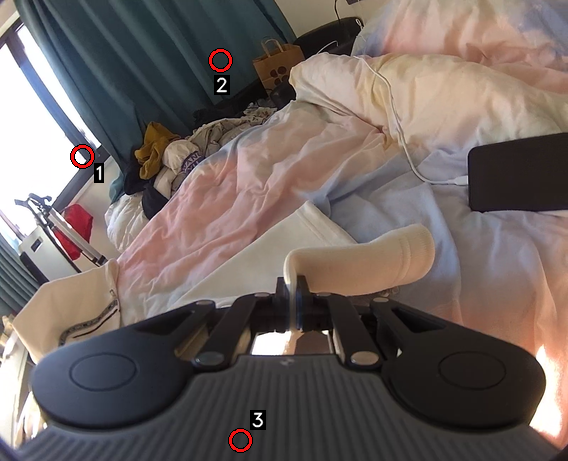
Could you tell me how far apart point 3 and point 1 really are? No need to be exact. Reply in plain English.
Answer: The distance is about 188 centimeters.
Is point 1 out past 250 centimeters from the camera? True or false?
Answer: false
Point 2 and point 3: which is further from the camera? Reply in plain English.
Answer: point 2
